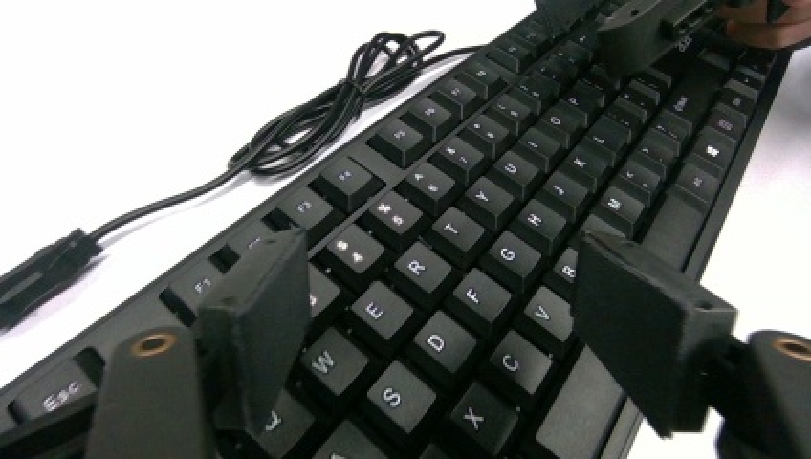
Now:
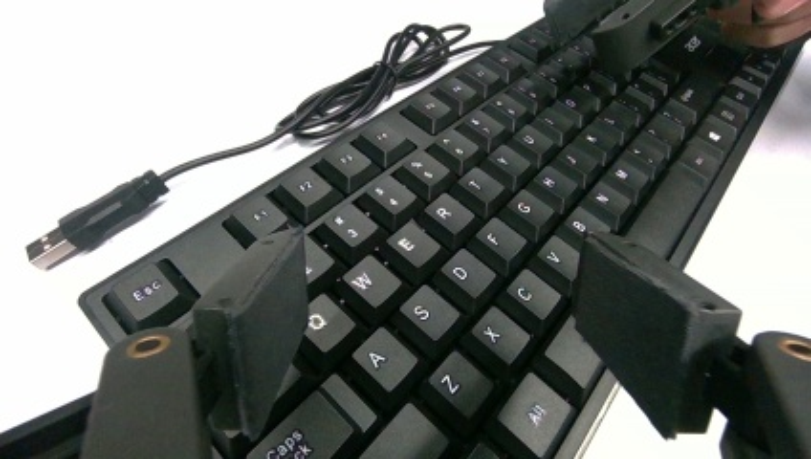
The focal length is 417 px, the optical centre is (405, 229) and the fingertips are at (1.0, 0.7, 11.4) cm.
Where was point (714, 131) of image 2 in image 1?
[712, 144]
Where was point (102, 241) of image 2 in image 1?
[20, 318]
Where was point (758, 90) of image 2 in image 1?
[755, 93]
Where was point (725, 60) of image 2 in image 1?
[719, 60]
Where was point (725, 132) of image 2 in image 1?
[724, 146]
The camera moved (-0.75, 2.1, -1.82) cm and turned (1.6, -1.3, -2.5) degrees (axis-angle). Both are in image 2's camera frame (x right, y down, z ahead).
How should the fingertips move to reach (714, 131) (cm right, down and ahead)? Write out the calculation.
In image 1: (712, 144)
Lens distortion: small
With the camera's turn undone = (712, 144) rotated by (-1.6, 1.3, 2.5) degrees = (729, 169)
Shift in y = 169 - 131 = 38 px
Pixels from centre = 169 - 229 = -60 px
Depth = (focal length × move down - pixels from centre × move ahead) / shift = (417 × 2.1 - (-60) × (-1.82)) / 38 = (875.7 - 109.2) / 38 = 766.5 / 38 = 20.2 cm
Right of the camera = (x - centre x) × depth / focal length = (714 - 405) × 20.2 / 417 = 15.0 cm
Down from the camera = (y - centre y) × depth / focal length = (131 - 229) × 20.2 / 417 = -4.7 cm
Offset = (right, down, depth) - fingertips = (15.0, -4.7, 20.2) - (1.0, 0.7, 11.4) = (14.0, -5.4, 8.8) cm
Would closing now pinch that exact spot? no
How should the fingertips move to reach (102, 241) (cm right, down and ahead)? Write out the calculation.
In image 1: (20, 318)
Lens distortion: small
With the camera's turn undone = (20, 318) rotated by (-1.6, 1.3, 2.5) degrees = (31, 312)
Shift in x = 31 - 102 = -71 px
Pixels from centre = 31 - 405 = -374 px
Depth = (focal length × move right - pixels from centre × move ahead) / shift = (417 × (-0.75) - (-374) × (-1.82)) / (-71) = (-312.75 - 680.68) / (-71) = -993.43 / (-71) = 14.0 cm
Right of the camera = (x - centre x) × depth / focal length = (102 - 405) × 14.0 / 417 = -10.2 cm
Down from the camera = (y - centre y) × depth / focal length = (241 - 229) × 14.0 / 417 = 0.4 cm
Offset = (right, down, depth) - fingertips = (-10.2, 0.4, 14.0) - (1.0, 0.7, 11.4) = (-11.2, -0.3, 2.6) cm
Would closing now pinch that exact spot? no
